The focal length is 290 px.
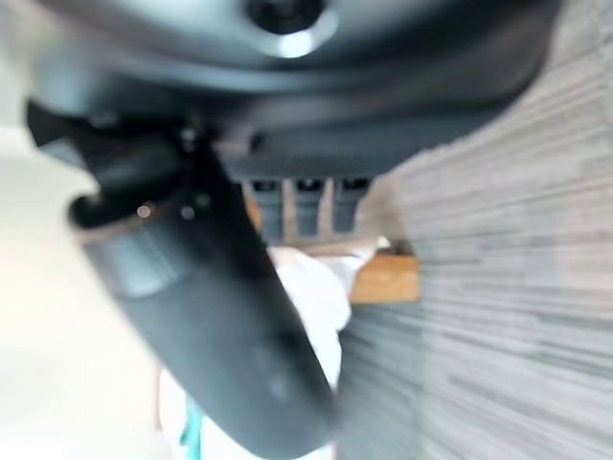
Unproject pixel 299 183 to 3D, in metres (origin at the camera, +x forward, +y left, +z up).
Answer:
(0.142, 0.003, 0.028)

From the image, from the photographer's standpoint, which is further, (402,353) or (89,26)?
(402,353)

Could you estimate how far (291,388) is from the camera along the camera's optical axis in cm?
7.7

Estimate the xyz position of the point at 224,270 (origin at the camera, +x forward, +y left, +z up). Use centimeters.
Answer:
(6.6, 1.9, -0.7)

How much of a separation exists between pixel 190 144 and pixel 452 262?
0.903 m

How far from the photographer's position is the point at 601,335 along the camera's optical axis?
1.740ft

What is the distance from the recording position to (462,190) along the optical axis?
0.817 meters

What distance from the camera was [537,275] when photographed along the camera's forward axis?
0.634 meters

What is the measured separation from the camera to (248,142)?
0.062m

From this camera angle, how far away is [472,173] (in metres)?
0.786

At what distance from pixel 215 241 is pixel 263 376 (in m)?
0.038

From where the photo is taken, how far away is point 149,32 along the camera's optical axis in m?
0.040

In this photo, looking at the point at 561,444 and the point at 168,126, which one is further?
the point at 561,444

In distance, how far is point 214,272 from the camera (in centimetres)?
6.4

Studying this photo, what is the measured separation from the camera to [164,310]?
6.3 cm

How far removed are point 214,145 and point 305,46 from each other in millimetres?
29

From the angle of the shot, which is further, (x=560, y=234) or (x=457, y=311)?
(x=457, y=311)

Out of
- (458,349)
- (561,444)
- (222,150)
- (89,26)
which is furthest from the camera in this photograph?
(458,349)

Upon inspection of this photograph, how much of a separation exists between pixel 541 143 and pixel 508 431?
2.199 ft

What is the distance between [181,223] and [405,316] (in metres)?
1.054

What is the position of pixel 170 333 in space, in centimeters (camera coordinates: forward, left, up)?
(6.5, 3.1, -2.1)

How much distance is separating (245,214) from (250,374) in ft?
0.135

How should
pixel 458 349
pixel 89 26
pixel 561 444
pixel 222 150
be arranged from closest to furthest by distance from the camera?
pixel 89 26 → pixel 222 150 → pixel 561 444 → pixel 458 349
